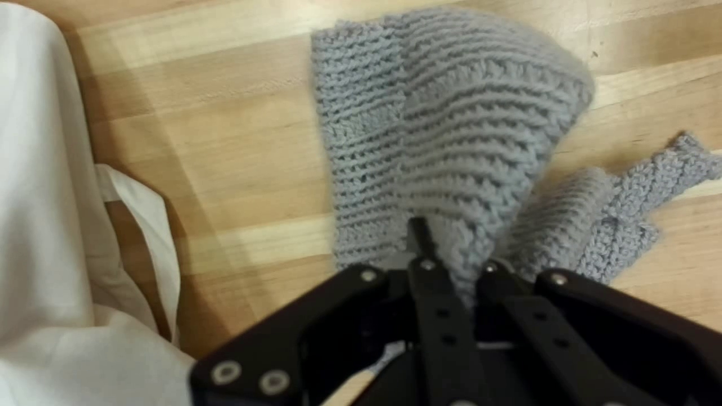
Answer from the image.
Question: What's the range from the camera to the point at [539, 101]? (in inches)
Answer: About 5.5 in from the camera.

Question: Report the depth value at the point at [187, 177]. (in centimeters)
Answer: I'd estimate 25.9 cm.

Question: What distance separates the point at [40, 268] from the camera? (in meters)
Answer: 0.215 m, roughly.

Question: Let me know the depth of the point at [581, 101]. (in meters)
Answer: Close to 0.140 m.

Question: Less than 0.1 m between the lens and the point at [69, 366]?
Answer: no

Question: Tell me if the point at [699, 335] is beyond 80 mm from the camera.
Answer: yes

